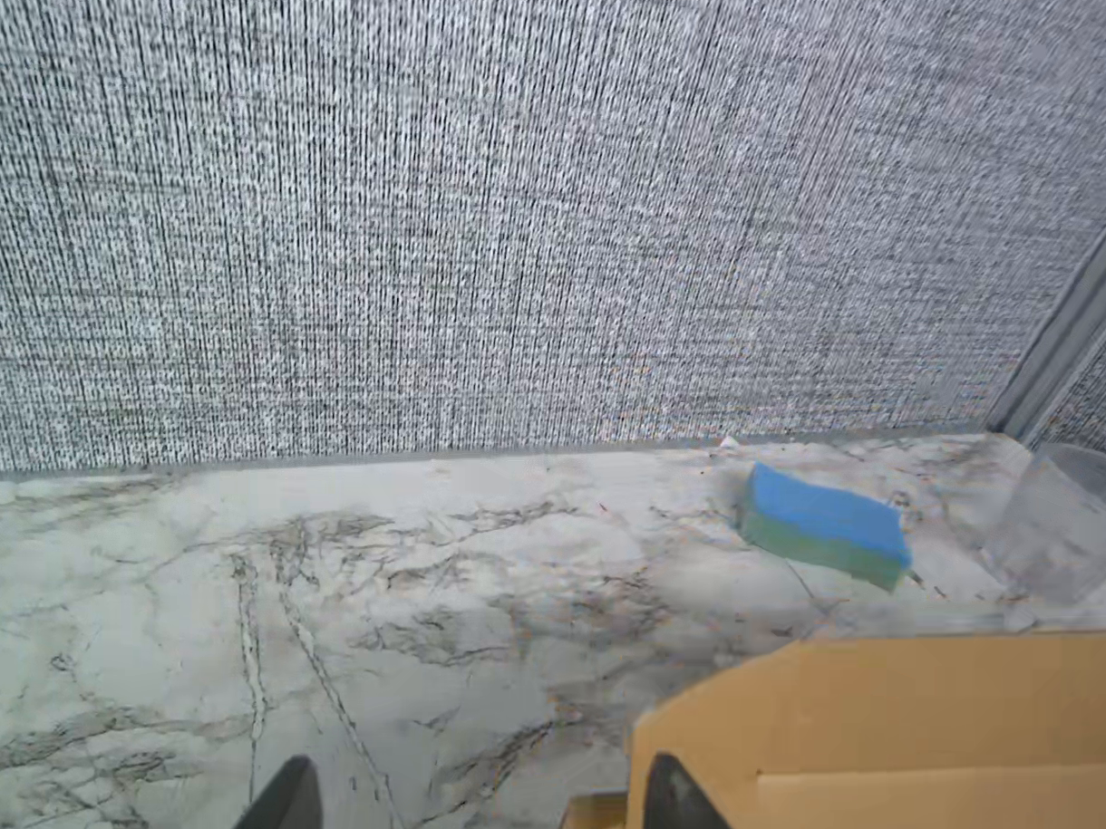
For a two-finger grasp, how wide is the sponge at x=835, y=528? Roughly 6.0 cm.
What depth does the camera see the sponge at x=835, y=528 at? The camera is 44.2 cm from the sponge at x=835, y=528.
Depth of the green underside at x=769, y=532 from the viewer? Approximately 45.0 cm.
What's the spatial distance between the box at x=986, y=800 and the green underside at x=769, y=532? That's roughly 28.0 cm.
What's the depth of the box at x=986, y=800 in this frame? I'd say 18.0 cm.
